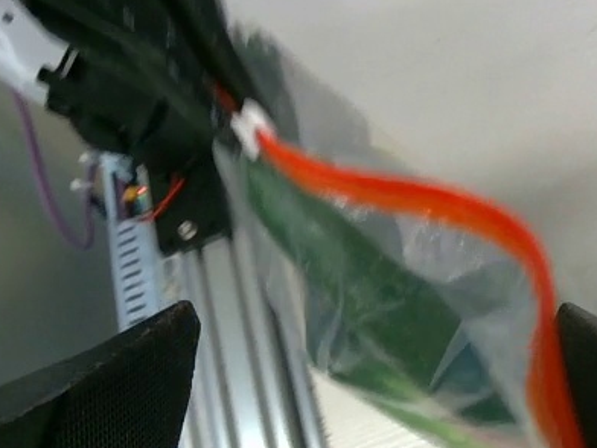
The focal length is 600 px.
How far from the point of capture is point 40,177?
2.097ft

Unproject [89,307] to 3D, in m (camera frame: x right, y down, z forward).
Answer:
(-0.186, 0.076, 0.555)

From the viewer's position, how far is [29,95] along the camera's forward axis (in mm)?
452

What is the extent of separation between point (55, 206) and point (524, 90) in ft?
1.474

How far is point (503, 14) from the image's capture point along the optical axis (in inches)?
19.77

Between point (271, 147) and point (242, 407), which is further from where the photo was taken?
point (242, 407)

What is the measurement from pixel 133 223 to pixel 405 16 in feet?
1.011

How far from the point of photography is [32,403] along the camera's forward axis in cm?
8.6

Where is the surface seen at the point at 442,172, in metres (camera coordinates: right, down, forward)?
(0.115, -0.040, 0.469)

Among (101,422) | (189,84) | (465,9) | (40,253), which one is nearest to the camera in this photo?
(101,422)

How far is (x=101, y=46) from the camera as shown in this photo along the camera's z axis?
20.7 cm

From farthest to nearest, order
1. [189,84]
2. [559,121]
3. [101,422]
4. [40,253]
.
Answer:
[40,253] > [559,121] > [189,84] > [101,422]

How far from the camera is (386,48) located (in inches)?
21.12

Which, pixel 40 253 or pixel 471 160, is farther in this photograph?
pixel 40 253

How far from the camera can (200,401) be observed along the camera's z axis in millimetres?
475

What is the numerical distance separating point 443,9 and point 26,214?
44.7cm

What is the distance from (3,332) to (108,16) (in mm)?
481

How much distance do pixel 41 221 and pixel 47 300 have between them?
0.086 metres

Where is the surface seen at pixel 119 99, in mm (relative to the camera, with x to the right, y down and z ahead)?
(-126, -87, 454)

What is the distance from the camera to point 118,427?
0.105m

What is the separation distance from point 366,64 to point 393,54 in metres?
0.026

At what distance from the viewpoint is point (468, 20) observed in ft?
1.683

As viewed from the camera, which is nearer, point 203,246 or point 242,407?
point 242,407
